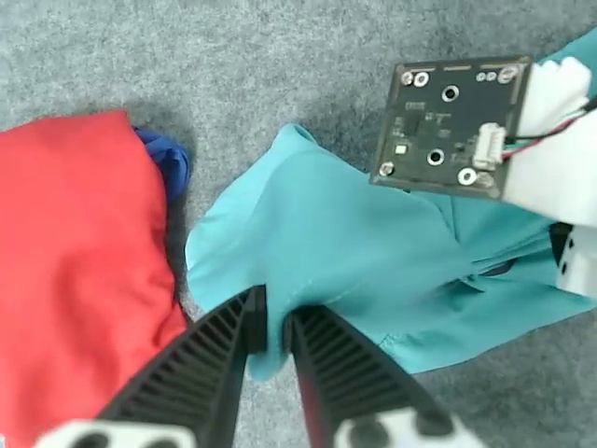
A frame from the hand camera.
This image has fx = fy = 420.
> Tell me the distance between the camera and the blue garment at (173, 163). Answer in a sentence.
By my estimate, the blue garment at (173, 163) is 24.6 cm from the camera.
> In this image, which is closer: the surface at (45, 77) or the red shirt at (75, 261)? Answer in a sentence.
Looking at the surface at (45, 77) and the red shirt at (75, 261), the camera sits closer to the red shirt at (75, 261).
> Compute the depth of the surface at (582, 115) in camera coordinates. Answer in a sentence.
The distance from the camera to the surface at (582, 115) comes out to 10.8 cm.
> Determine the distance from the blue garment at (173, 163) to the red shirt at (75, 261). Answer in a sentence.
The red shirt at (75, 261) lies at a distance from the blue garment at (173, 163) of about 7.4 cm.
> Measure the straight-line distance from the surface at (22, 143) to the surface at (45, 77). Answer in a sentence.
The distance separating the surface at (22, 143) and the surface at (45, 77) is roughly 7.7 cm.
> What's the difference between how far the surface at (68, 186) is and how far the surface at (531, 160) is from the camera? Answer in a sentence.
Taking the surface at (531, 160) as the reference, the surface at (68, 186) is farther away by 10.5 cm.
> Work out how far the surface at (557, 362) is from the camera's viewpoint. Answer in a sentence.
The photo places the surface at (557, 362) at a depth of 24.1 cm.
